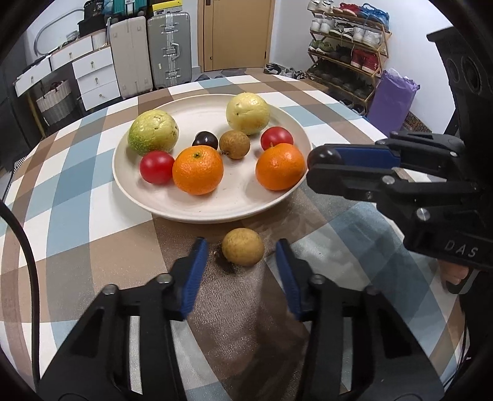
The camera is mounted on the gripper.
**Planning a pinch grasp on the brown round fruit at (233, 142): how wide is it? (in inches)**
That'd be about 1.1 inches.

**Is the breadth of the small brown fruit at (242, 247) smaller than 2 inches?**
yes

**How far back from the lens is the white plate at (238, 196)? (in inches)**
6.2 inches.

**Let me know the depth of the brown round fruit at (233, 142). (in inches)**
Depth: 6.5 inches.

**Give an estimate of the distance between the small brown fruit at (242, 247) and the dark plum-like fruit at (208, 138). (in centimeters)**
I'd say 10.9 centimeters.

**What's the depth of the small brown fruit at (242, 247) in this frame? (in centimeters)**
11.0 centimeters.

